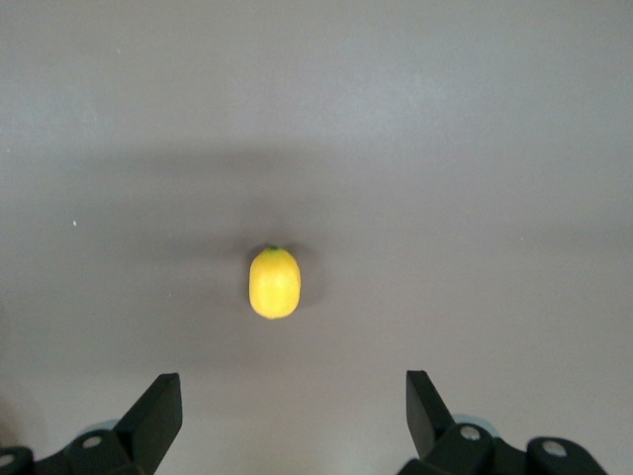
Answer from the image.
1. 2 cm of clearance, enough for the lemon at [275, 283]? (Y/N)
N
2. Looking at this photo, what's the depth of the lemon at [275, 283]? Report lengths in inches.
about 16.9 in
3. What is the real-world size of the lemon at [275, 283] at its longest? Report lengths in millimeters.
about 86 mm
